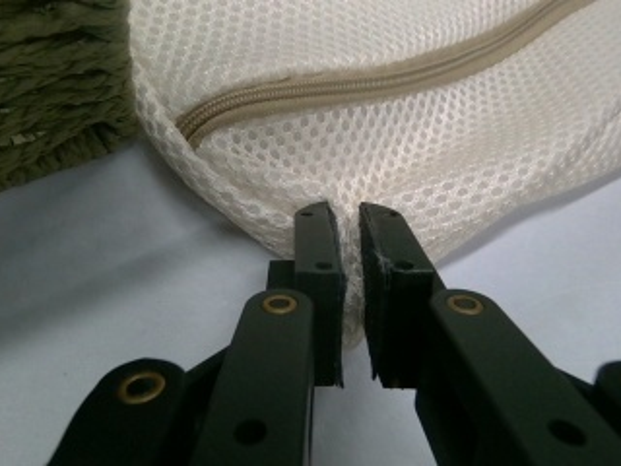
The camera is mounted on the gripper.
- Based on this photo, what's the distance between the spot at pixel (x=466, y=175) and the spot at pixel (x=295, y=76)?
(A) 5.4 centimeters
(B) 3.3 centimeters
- (A) 5.4 centimeters
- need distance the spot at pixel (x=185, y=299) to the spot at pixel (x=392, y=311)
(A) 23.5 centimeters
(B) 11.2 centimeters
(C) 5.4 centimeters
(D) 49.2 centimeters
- (C) 5.4 centimeters
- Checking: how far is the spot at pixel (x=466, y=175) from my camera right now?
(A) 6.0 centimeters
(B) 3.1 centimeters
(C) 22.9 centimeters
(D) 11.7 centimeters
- (D) 11.7 centimeters
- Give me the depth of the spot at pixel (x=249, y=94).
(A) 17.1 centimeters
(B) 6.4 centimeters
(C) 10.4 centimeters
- (C) 10.4 centimeters
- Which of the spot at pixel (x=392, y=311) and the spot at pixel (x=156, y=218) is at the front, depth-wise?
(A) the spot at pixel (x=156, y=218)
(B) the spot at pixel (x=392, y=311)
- (B) the spot at pixel (x=392, y=311)
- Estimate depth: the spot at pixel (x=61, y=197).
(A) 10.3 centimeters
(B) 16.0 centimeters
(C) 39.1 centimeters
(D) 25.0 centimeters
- (A) 10.3 centimeters
